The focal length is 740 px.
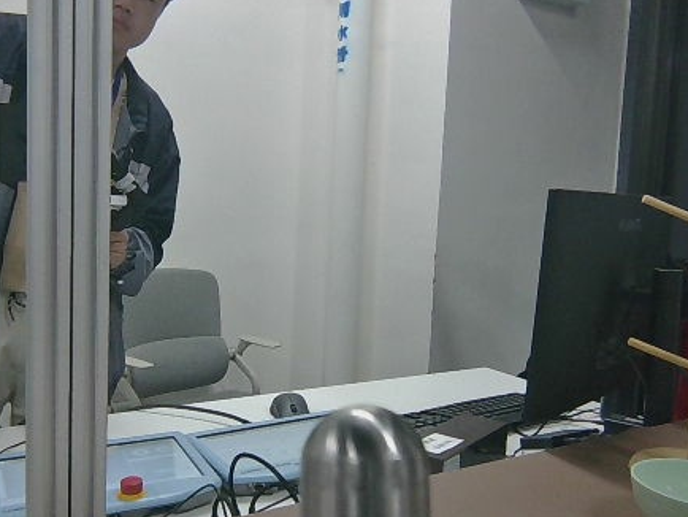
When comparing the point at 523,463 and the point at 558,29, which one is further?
the point at 558,29

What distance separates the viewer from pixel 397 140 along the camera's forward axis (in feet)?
8.739

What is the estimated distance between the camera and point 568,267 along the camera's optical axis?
1.025 metres

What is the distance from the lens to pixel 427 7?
8.330 feet

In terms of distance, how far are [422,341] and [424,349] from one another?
0.092 feet

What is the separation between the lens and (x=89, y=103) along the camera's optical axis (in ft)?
1.929

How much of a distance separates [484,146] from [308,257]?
832 millimetres

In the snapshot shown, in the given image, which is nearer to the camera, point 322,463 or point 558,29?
point 322,463

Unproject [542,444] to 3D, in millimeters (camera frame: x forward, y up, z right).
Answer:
(1219, -306, 326)

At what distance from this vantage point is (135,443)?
112.0cm

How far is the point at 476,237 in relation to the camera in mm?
2611

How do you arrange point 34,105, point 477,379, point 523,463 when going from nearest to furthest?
1. point 34,105
2. point 523,463
3. point 477,379

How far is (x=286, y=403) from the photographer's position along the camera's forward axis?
1.389m

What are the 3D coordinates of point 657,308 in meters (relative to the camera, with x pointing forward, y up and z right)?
(1.149, -0.077, 0.479)

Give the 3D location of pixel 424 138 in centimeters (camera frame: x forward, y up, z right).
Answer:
(255.8, 41.1, 27.4)

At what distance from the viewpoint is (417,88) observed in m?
2.578

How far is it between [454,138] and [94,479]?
2067 mm

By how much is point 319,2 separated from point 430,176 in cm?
92.9

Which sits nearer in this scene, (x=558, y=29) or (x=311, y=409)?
(x=311, y=409)

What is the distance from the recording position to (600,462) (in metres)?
0.948

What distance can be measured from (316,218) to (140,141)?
53.06 inches

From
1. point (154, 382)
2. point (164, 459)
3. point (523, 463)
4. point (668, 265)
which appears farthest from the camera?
point (154, 382)

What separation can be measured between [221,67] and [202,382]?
116.8cm
